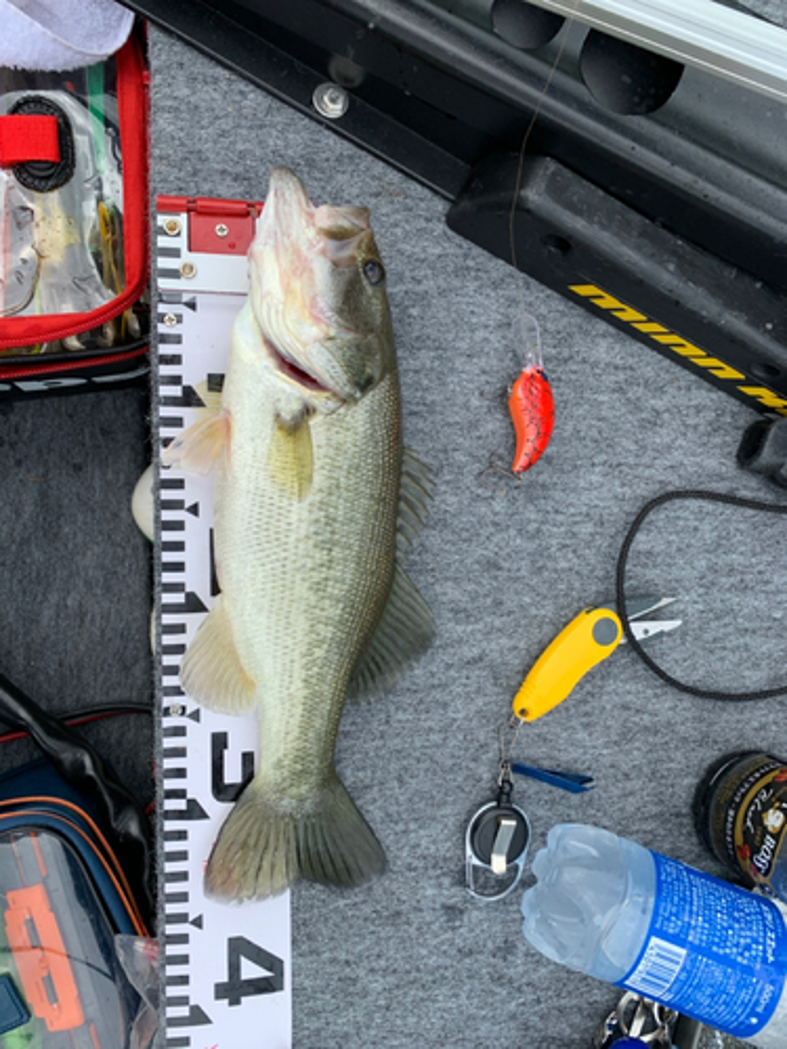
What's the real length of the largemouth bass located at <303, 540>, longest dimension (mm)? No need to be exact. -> 355 mm.
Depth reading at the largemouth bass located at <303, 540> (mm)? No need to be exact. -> Around 545 mm.
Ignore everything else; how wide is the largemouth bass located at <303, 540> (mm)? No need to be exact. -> 98 mm or so.
